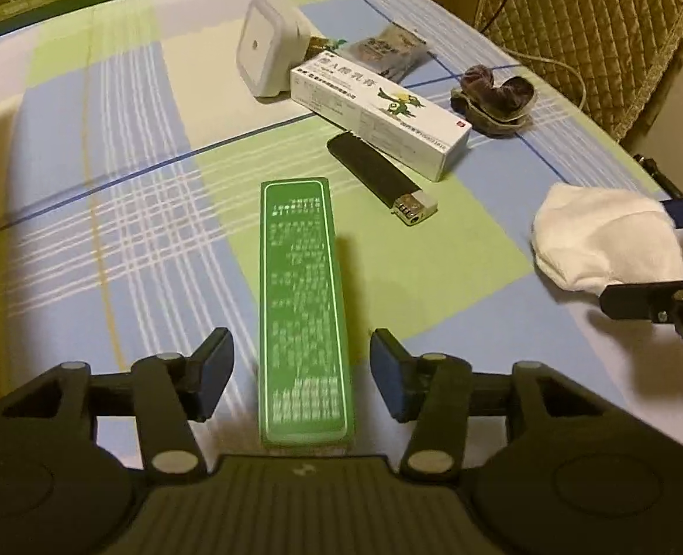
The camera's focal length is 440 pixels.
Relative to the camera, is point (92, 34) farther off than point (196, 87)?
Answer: Yes
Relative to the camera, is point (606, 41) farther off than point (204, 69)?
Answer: Yes
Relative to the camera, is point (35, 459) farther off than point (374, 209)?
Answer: No
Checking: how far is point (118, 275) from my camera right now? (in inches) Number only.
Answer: 8.7
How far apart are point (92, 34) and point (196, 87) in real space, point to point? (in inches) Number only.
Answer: 7.5
